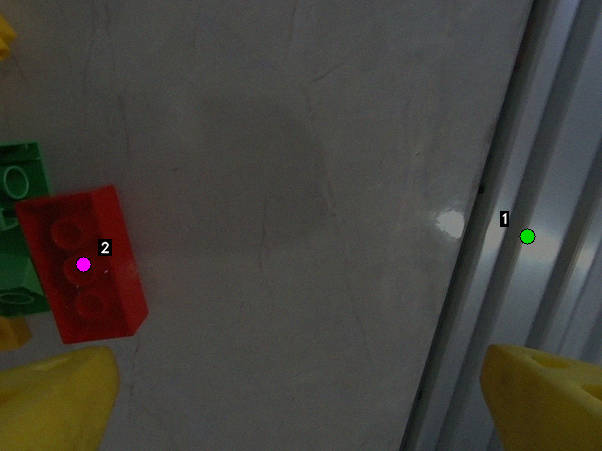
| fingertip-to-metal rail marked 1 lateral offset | Right 11.0 centimeters |
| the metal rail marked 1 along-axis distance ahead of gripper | 8.6 centimeters |
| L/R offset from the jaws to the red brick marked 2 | Left 8.8 centimeters |
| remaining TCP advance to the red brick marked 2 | 6.1 centimeters |
